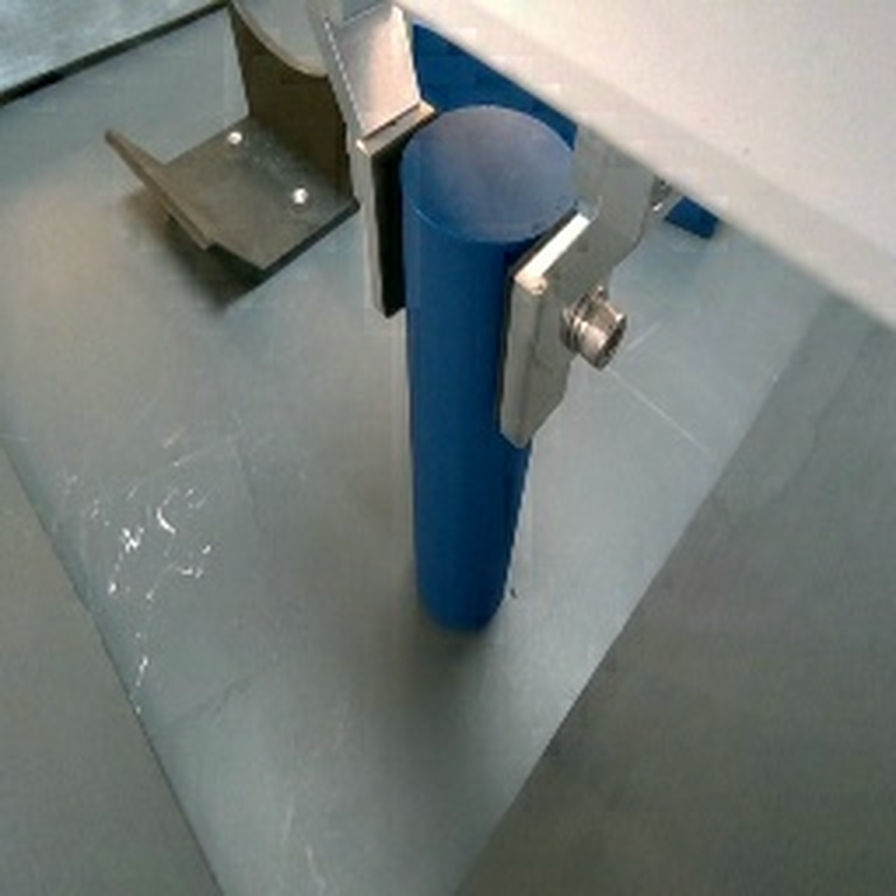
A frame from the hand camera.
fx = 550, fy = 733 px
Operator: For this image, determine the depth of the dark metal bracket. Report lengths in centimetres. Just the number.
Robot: 36.5
